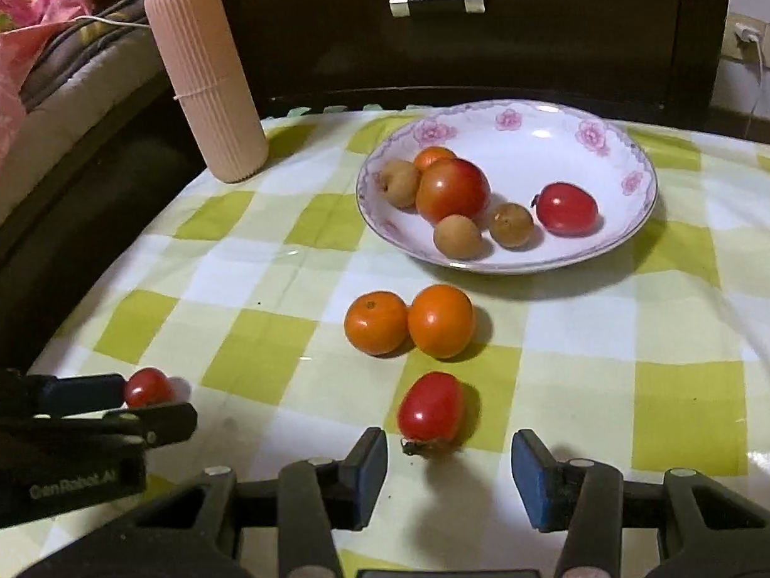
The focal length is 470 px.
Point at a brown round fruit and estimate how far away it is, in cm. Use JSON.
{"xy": [511, 222], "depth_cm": 24.9}
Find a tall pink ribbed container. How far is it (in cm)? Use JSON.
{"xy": [183, 7], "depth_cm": 23.3}
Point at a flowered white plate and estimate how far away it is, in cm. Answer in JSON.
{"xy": [529, 146], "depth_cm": 32.2}
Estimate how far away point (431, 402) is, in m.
0.195
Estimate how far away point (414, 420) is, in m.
0.194
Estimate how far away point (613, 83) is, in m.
0.401
